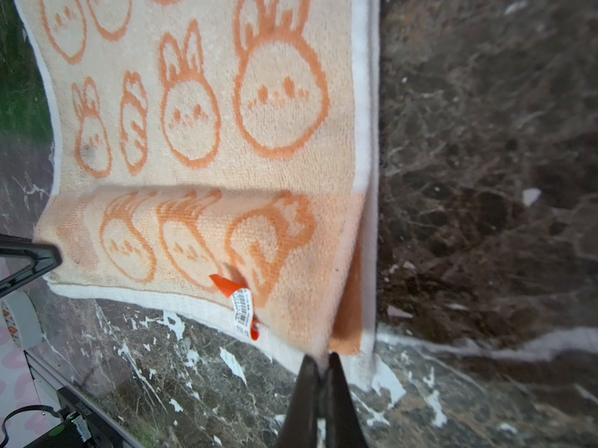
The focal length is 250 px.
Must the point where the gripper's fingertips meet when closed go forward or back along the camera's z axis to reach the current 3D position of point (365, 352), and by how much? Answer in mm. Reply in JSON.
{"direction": "forward", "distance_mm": 18}

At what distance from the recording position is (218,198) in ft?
0.425

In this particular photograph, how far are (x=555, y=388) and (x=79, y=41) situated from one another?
30.3 cm

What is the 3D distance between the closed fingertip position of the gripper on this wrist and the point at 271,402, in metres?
0.089

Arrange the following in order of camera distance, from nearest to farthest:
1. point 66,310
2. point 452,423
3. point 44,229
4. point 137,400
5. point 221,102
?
point 452,423 < point 221,102 < point 44,229 < point 137,400 < point 66,310

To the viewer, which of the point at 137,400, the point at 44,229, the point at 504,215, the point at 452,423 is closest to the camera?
the point at 504,215

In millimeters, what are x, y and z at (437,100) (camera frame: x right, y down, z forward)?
(47, -39, 81)

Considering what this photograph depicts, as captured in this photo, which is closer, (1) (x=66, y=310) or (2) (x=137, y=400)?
(2) (x=137, y=400)

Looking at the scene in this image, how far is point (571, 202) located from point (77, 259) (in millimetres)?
282

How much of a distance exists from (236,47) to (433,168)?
0.097 meters

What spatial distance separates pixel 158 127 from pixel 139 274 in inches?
3.42

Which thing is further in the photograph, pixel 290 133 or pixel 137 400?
pixel 137 400

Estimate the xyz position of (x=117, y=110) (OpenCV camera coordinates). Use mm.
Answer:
(-118, -70, 175)

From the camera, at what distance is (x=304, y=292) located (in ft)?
0.331

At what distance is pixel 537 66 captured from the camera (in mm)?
66

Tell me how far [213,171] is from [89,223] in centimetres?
11.6

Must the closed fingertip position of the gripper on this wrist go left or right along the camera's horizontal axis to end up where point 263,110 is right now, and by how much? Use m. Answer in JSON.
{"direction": "left", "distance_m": 0.022}

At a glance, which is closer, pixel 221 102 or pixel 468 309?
pixel 468 309

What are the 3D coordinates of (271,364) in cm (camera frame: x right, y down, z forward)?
(-1.6, 7.9, 15.3)

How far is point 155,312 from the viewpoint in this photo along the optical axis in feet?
0.728

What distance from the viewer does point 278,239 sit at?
0.105m

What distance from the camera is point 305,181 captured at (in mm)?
107

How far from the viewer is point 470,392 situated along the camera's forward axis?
3.63 inches

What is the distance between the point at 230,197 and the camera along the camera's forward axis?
0.126m

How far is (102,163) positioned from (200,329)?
5.34 inches

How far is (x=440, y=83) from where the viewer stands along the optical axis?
0.260 ft

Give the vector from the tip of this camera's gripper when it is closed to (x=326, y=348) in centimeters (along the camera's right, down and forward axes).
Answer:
(0.4, -0.8, -0.3)
